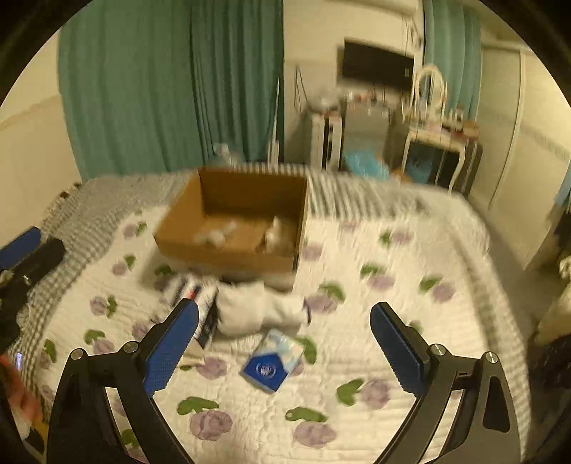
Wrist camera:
### teleop here, will the soft white cloth at (248,308) fit between the pads at 3 cm open? Reply YES or NO.
NO.

### Give me the range from the camera to the soft white cloth at (248,308). In cm, please. A rough figure will do.
Around 27 cm.

